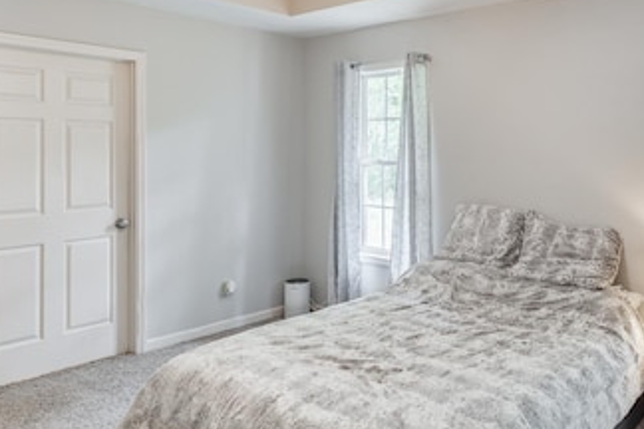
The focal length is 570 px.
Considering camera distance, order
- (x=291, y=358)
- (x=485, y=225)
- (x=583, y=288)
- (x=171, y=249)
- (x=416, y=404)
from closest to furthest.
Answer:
(x=416, y=404) < (x=291, y=358) < (x=583, y=288) < (x=485, y=225) < (x=171, y=249)

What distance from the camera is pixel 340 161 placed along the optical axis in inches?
177

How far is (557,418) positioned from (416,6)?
8.94 feet

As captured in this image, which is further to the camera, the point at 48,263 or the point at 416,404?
the point at 48,263

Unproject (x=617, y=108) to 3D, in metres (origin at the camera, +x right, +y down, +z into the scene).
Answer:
(1.67, -0.60, 2.93)

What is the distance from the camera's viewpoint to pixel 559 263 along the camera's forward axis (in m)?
3.06

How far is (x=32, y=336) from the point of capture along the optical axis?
13.0 feet

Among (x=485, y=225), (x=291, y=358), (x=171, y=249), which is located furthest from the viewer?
(x=171, y=249)

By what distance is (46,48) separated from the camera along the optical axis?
12.4ft

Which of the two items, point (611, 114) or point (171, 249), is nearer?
point (611, 114)

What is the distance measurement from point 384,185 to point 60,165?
219 cm

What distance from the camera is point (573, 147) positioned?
3163mm

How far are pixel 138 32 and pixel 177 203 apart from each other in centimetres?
121

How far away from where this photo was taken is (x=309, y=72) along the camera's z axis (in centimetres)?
494

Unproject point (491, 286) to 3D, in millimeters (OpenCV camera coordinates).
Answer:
(982, 415, 3154)

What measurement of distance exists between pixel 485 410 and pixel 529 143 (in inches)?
80.1

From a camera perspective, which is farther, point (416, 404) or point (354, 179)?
point (354, 179)

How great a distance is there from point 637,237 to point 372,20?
244cm

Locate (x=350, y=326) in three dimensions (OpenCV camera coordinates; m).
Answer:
(0.16, 0.54, 2.82)

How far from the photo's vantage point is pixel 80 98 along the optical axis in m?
4.00

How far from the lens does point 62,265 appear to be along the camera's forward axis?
405 centimetres

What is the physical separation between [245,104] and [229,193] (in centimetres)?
72

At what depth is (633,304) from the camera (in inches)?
109
